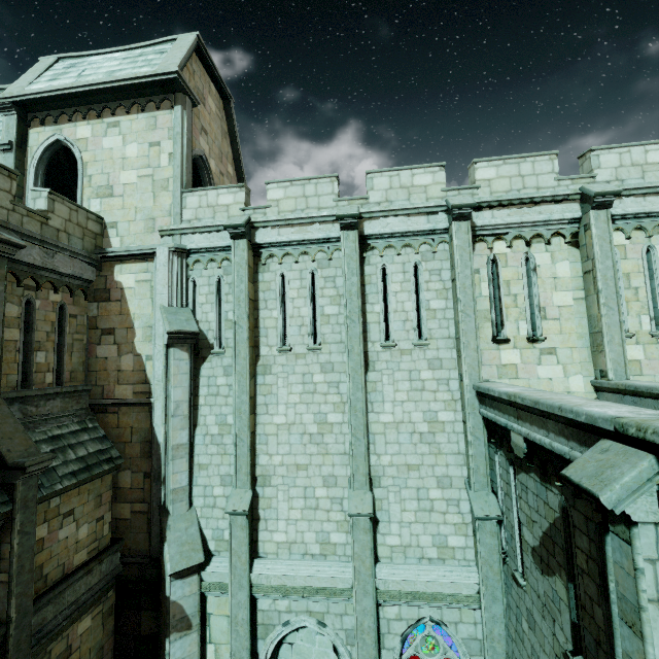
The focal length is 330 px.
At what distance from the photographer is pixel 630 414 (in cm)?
393

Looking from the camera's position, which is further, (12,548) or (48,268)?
(48,268)

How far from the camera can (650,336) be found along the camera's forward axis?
29.8 ft

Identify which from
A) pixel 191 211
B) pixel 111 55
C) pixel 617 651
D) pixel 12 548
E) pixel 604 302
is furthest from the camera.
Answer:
pixel 111 55

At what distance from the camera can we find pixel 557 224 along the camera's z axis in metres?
9.55

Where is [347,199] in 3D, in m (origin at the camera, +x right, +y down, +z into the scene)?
(0.56, -4.04, 10.23)

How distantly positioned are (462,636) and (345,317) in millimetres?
8822

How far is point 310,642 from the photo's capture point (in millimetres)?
9336

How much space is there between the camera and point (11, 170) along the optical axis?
837cm

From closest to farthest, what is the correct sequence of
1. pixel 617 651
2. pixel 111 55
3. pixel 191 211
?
pixel 617 651 → pixel 191 211 → pixel 111 55

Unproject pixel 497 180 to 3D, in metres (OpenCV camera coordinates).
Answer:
(4.98, -4.40, 9.74)

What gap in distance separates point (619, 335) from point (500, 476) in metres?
4.87

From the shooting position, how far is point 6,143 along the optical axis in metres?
11.4

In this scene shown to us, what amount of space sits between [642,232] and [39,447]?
56.7ft

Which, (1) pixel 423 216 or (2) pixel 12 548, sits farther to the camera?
(1) pixel 423 216

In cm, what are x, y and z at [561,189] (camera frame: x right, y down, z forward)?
(659, -396, 935)

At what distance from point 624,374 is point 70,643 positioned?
15.6 m

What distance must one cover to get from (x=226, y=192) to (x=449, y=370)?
902 centimetres

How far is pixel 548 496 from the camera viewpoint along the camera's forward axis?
603 cm

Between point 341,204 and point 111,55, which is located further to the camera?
point 111,55

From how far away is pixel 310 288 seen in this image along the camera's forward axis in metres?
10.4

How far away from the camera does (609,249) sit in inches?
350

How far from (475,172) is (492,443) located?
7.80m
